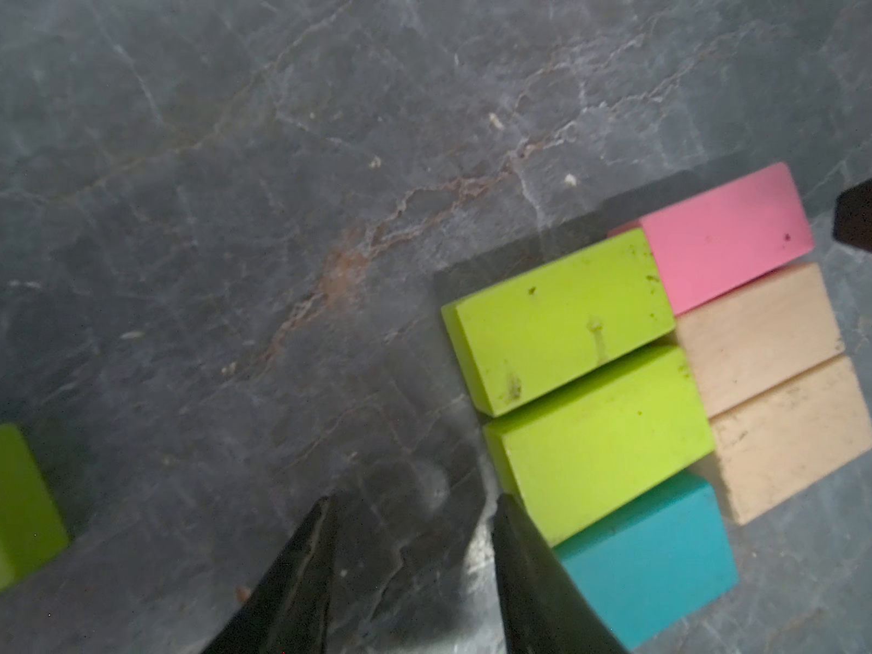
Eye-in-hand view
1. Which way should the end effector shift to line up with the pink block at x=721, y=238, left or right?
right
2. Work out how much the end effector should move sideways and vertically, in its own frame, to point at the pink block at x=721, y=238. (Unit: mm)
right by 94mm, then up by 58mm
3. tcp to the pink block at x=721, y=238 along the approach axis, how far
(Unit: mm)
47mm
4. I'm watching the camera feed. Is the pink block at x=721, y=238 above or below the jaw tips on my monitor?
above
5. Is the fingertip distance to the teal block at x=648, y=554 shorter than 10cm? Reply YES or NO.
YES
